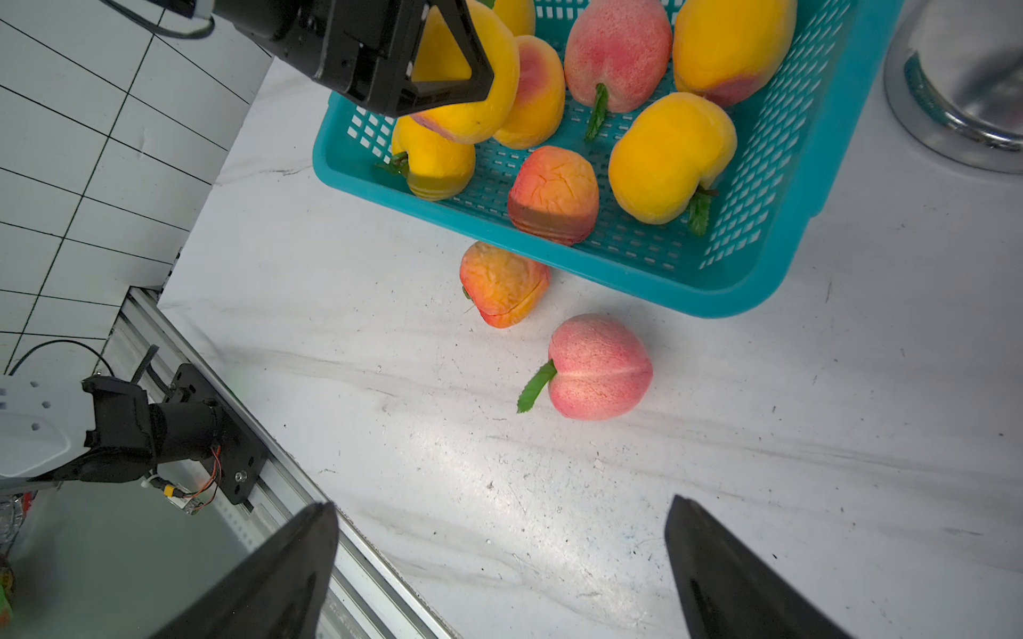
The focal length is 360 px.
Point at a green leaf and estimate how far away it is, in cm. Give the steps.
Location: (536, 388)
Edge pixels: (517, 412), (553, 362)
Size in pixels = √((553 - 517)² + (412 - 362)²) = 62 px
True size ≈ 4.2 cm
Distance = focal length · true size / size in pixels = 360 · 4.2 / 62 = 24.4 cm
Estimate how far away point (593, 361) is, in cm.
23.6
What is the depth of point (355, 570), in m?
0.346
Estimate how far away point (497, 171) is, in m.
0.363
